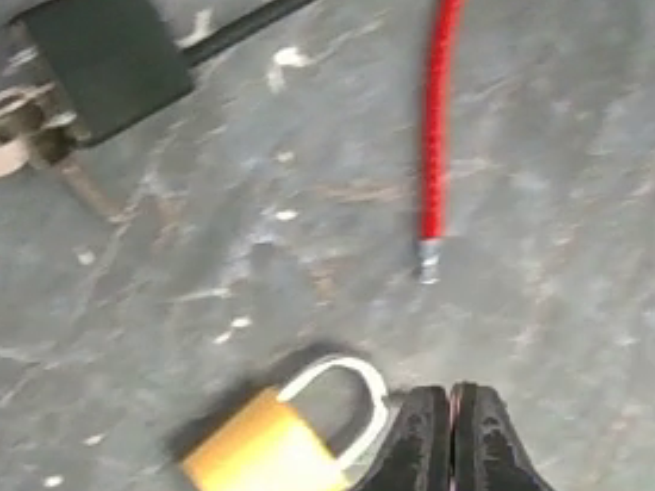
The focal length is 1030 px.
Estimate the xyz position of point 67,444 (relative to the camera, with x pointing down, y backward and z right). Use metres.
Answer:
(0.049, -0.264, -0.063)

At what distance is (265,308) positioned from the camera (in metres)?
0.28

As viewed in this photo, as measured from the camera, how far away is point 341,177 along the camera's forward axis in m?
0.29

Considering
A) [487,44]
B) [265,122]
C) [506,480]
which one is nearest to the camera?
[506,480]

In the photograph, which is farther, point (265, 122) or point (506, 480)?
point (265, 122)

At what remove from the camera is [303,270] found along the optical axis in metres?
0.29

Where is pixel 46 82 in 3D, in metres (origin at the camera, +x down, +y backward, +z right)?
(-0.037, -0.250, -0.064)

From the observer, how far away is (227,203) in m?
0.28

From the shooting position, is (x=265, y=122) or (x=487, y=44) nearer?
(x=265, y=122)

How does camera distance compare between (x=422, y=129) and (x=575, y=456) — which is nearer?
(x=422, y=129)

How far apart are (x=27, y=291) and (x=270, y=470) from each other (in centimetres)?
7.5

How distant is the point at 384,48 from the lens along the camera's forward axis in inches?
11.59

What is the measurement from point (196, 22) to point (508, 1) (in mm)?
96

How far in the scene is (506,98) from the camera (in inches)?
12.20

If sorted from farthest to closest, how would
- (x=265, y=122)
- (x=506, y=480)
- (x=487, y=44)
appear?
(x=487, y=44) > (x=265, y=122) > (x=506, y=480)

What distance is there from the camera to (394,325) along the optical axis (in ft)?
0.97

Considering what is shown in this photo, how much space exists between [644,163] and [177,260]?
6.17 inches

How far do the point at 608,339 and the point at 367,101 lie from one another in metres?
0.11

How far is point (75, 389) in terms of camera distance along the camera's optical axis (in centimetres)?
26.4

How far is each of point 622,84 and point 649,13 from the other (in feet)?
0.09

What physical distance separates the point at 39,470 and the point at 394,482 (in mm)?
178

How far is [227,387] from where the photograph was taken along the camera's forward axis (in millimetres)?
279

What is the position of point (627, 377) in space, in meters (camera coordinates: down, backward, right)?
(0.044, -0.329, 0.099)
